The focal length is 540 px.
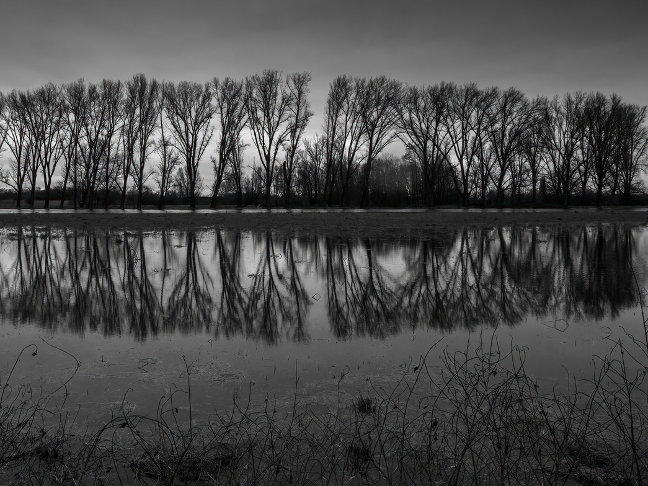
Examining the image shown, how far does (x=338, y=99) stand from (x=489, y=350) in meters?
56.6

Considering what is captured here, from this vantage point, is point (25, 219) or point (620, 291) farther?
point (25, 219)

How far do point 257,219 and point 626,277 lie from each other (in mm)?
26112

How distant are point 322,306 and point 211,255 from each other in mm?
9141

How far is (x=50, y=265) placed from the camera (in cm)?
1468

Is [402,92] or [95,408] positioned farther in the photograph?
[402,92]

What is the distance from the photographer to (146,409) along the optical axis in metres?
4.90

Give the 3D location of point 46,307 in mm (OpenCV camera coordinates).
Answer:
(-4991, 1167, 9070)

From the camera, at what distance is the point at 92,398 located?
504 centimetres

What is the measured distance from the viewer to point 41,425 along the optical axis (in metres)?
4.33

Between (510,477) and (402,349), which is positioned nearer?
(510,477)

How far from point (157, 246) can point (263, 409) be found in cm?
1732

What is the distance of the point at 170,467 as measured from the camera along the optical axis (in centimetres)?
381

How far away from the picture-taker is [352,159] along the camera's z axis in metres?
62.6

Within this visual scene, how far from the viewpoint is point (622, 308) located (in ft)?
33.9

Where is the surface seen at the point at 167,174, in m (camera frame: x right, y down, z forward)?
(-19.49, -8.50, 64.96)

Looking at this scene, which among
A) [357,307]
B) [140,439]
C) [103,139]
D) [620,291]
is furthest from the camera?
[103,139]

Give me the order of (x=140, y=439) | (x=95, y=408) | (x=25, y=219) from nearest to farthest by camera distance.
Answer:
(x=140, y=439), (x=95, y=408), (x=25, y=219)

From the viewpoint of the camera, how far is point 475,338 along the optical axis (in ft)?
26.0

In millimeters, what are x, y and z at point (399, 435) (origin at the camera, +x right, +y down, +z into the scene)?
(566, 1526, 4468)

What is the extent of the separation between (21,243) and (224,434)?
20.9 metres

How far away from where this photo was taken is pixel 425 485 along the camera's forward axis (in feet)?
12.6

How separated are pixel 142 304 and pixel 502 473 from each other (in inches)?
301
